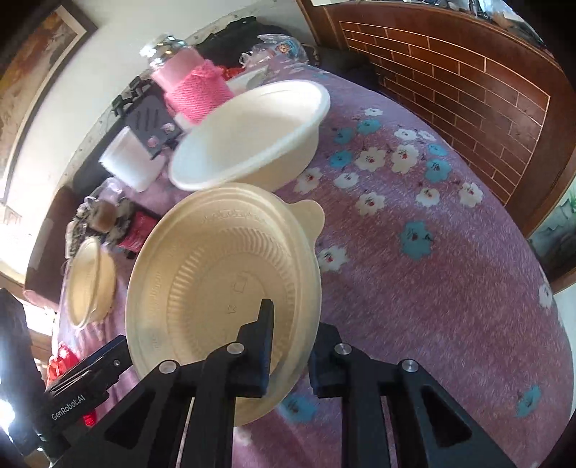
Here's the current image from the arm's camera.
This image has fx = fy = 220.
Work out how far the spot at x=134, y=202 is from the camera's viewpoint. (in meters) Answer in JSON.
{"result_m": 0.212}
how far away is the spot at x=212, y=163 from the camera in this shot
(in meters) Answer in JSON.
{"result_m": 0.195}
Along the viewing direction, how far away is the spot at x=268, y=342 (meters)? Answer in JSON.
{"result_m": 0.085}
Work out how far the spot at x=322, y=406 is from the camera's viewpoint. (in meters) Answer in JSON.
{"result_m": 0.110}
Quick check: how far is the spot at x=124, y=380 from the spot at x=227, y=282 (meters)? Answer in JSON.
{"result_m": 0.210}
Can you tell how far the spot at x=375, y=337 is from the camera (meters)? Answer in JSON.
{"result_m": 0.117}
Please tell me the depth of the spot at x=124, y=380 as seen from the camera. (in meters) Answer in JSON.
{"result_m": 0.180}
